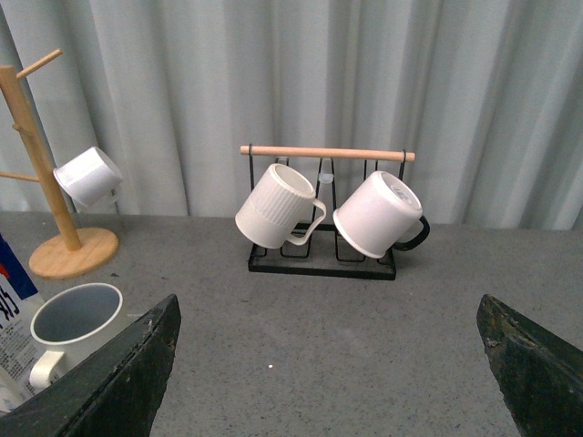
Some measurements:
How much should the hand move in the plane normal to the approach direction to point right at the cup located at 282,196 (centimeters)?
Left by 2.1 centimeters and down by 13.9 centimeters.
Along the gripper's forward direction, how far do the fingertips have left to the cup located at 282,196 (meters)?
0.354 meters.
